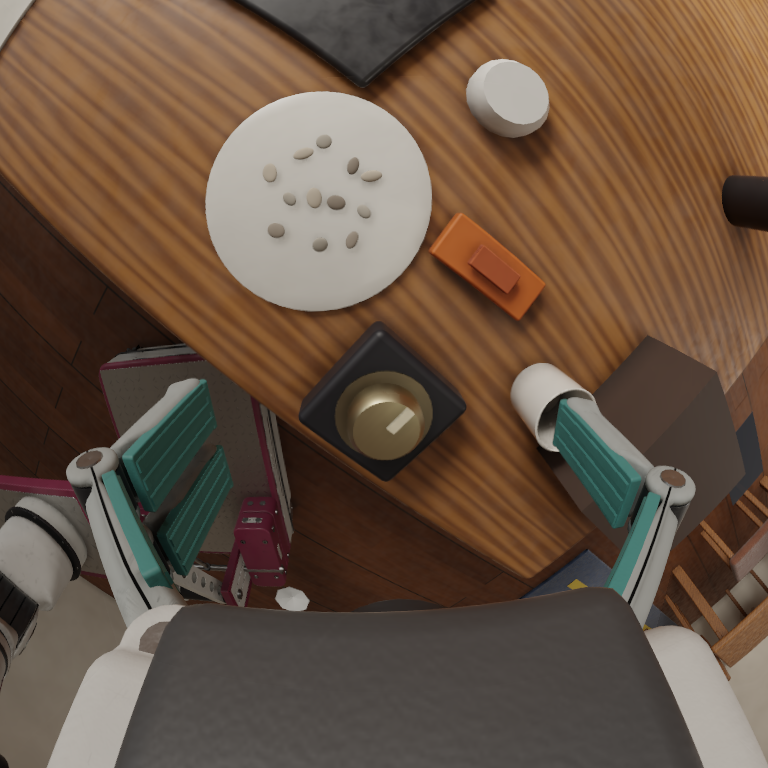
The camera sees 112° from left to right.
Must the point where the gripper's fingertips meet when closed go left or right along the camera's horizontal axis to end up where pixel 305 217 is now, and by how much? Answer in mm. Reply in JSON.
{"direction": "left", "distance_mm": 88}

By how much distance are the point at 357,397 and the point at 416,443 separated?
83 mm

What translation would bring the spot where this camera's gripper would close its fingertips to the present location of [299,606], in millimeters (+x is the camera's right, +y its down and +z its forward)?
(-7, -1, -108)

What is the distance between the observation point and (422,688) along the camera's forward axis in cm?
1.6

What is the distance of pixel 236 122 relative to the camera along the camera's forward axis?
0.357 metres

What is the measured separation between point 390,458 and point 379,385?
0.083 meters

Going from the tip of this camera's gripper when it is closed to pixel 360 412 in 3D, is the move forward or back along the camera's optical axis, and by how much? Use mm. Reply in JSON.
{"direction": "forward", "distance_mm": 280}

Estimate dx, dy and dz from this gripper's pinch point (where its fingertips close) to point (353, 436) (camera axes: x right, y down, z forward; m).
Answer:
(-0.034, 0.041, 0.290)

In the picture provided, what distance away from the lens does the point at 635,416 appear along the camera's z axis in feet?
1.453

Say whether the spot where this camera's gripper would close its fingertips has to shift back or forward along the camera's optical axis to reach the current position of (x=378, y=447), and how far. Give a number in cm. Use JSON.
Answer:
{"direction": "forward", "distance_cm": 29.6}

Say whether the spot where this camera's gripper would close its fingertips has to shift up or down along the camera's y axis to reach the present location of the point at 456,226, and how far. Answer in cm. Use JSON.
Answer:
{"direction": "up", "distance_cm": 19.1}

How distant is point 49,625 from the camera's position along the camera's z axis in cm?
131.1

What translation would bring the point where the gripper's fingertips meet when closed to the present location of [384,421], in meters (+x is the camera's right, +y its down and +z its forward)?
(-0.001, 0.024, 0.283)

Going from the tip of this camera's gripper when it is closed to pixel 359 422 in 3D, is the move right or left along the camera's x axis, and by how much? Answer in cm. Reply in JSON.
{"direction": "left", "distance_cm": 2.7}

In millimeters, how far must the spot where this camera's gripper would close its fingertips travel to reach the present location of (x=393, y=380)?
305

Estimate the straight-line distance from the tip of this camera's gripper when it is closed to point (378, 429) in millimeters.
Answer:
289

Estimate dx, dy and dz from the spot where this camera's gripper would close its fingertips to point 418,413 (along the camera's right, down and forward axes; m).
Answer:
(0.036, 0.016, 0.289)

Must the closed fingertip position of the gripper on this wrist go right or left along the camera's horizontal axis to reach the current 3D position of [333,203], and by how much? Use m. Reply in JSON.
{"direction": "left", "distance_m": 0.056}

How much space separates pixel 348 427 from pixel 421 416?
3.16 inches

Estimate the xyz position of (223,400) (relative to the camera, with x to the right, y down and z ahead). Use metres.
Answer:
(-0.465, 0.048, 1.073)
